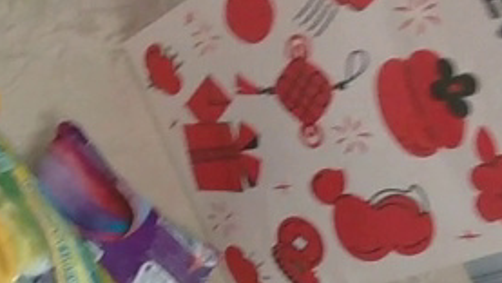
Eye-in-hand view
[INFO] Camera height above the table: 34.3 cm
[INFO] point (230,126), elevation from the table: 6.1 cm
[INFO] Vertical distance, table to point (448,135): 18.9 cm
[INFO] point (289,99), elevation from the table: 11.0 cm
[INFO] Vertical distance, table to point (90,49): 0.0 cm
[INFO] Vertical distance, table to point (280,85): 10.9 cm
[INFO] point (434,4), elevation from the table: 21.3 cm
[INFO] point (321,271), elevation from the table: 7.8 cm
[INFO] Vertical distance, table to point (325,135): 12.2 cm
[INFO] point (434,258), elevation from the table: 15.2 cm
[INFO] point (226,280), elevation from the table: 0.0 cm
